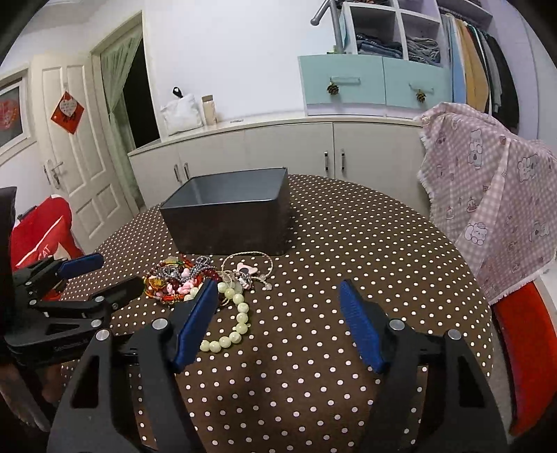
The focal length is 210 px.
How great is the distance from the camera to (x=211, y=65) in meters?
1.041

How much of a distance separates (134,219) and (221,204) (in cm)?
27.6

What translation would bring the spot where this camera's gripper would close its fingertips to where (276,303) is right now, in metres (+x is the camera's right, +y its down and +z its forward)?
(-0.002, 0.029, 0.053)

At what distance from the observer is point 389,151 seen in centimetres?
77.9

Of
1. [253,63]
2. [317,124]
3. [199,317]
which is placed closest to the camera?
[199,317]

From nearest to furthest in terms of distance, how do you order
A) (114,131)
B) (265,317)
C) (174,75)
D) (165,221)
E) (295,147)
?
(265,317) < (165,221) < (295,147) < (174,75) < (114,131)

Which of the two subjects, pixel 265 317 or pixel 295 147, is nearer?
pixel 265 317

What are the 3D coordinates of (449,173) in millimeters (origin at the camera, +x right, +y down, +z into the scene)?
(662, -211, 619)

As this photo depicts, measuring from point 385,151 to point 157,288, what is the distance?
2.978 feet

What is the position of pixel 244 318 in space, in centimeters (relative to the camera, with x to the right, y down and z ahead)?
(-2.7, 7.2, 16.2)

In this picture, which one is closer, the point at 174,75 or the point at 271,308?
the point at 271,308

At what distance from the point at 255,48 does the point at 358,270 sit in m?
1.352

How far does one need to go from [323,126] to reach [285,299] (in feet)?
2.574

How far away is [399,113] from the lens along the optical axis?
0.757 metres

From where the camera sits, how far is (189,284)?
19.1 centimetres

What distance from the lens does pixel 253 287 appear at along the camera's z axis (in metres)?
0.199

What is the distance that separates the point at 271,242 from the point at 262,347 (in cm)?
10.9

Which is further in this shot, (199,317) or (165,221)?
(165,221)

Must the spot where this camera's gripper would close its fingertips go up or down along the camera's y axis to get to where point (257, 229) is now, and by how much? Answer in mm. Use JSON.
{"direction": "up", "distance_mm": 35}

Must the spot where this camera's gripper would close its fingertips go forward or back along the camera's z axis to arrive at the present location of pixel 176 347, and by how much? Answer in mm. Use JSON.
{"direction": "back", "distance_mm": 67}

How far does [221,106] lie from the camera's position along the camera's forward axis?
1.197 m

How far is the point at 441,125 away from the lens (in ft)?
1.977

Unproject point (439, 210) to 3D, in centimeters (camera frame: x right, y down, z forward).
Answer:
(66.1, -7.3, 70.3)

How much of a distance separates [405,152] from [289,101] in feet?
2.416

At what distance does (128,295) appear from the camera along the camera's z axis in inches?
5.04

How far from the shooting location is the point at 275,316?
0.559 feet

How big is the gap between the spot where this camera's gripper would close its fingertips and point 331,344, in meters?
0.065
